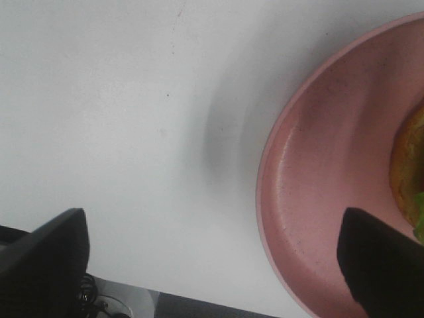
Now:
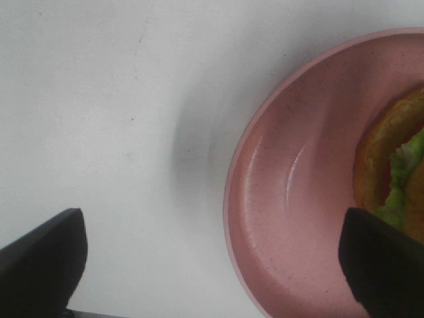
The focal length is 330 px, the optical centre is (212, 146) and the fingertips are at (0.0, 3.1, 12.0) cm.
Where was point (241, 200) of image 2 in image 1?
[273, 181]
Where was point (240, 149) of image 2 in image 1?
[277, 129]
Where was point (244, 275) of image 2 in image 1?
[273, 256]
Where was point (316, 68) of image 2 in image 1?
[361, 47]
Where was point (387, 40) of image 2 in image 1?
out of view
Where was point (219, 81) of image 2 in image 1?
[257, 58]
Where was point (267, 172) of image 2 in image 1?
[302, 155]
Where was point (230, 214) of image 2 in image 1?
[262, 195]
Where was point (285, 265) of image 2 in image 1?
[314, 249]
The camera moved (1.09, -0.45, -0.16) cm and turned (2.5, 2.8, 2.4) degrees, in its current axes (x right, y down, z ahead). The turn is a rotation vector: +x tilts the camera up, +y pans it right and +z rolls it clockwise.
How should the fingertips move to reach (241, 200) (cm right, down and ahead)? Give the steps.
Same point in image 1: (273, 181)
Lens distortion: small
Corrected for the turn = (273, 181) rotated by (-2.5, -2.8, -2.4) degrees = (258, 193)
Parallax in x = 258 − 241 = 17 px
Pixels from centre = 258 − 212 = 46 px
Depth = (focal length × move right − pixels from centre × move ahead) / parallax = (330 × 1.09 − 46 × (-0.16)) / 17 = (359.7 − (-7.36)) / 17 = 367.06 / 17 = 21.6 cm
Right of the camera = (x − centre x) × depth / focal length = (241 − 212) × 21.6 / 330 = 1.9 cm
Down from the camera = (y − centre y) × depth / focal length = (200 − 146) × 21.6 / 330 = 3.5 cm
Offset = (right, down, depth) − fingertips = (1.9, 3.5, 21.6) − (0.0, 3.1, 12.0) = (1.9, 0.4, 9.6) cm
Between the fingers? no
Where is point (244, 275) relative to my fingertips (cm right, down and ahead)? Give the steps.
Same point in image 1: (273, 256)
Lens distortion: small
Corrected for the turn = (273, 256) rotated by (-2.5, -2.8, -2.4) degrees = (262, 269)
Parallax in x = 262 − 244 = 18 px
Pixels from centre = 262 − 212 = 50 px
Depth = (focal length × move right − pixels from centre × move ahead) / parallax = (330 × 1.09 − 50 × (-0.16)) / 18 = (359.7 − (-8)) / 18 = 367.7 / 18 = 20.4 cm
Right of the camera = (x − centre x) × depth / focal length = (244 − 212) × 20.4 / 330 = 2.0 cm
Down from the camera = (y − centre y) × depth / focal length = (275 − 146) × 20.4 / 330 = 8.0 cm
Offset = (right, down, depth) − fingertips = (2.0, 8.0, 20.4) − (0.0, 3.1, 12.0) = (2.0, 4.9, 8.4) cm
Between the fingers? no
